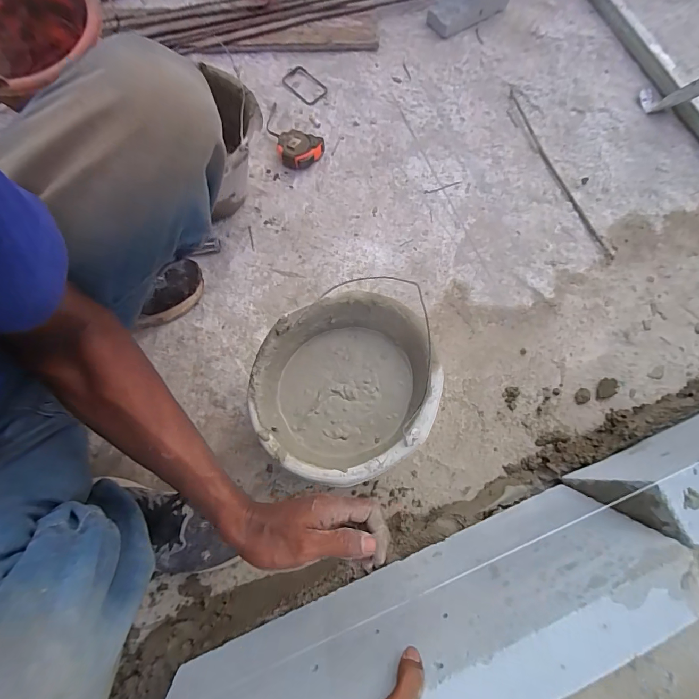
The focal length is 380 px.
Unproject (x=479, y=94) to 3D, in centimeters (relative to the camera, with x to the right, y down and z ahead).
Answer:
(29.1, -57.1, 85.6)

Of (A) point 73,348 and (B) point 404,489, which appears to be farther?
(B) point 404,489

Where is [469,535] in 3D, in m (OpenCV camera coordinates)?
(0.172, 0.266, 0.545)

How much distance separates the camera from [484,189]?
2.548 ft

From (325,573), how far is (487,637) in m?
0.251

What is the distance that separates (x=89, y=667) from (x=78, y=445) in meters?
0.283

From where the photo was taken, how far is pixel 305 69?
851mm

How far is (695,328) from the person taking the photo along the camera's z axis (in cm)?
69.1

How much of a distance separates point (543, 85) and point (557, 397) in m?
0.703

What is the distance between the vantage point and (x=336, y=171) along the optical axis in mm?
792

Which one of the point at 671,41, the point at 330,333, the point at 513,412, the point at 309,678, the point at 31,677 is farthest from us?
the point at 671,41

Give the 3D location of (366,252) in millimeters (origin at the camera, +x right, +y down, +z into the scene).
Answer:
(32, -186, 735)

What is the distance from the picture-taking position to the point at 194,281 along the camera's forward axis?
2.210ft

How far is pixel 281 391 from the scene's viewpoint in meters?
0.551

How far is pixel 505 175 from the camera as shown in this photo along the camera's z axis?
78.6 cm

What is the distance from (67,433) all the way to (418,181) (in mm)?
725

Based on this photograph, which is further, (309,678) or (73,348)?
(309,678)

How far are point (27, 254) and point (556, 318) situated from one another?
0.739m

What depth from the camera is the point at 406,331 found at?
0.540m

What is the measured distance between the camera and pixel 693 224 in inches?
29.81

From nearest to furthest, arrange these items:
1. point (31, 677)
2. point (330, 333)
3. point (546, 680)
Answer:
point (31, 677) → point (546, 680) → point (330, 333)

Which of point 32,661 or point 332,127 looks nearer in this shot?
point 32,661

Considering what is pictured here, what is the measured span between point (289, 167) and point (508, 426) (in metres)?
0.648
